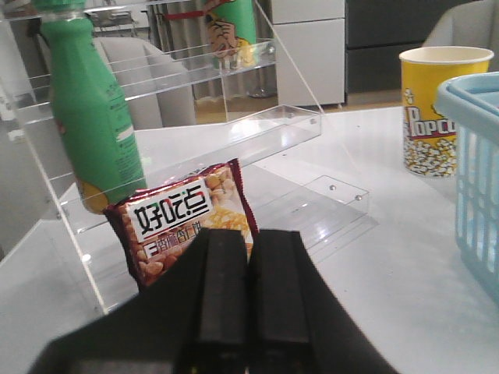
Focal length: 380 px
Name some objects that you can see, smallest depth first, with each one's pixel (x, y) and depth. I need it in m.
1. blue plastic basket: [472, 101]; 0.326 m
2. green bottle: [90, 110]; 0.339 m
3. red snack bag: [153, 227]; 0.352 m
4. green snack can: [231, 26]; 0.497 m
5. yellow popcorn bucket: [429, 138]; 0.568 m
6. gray chair: [475, 23]; 1.557 m

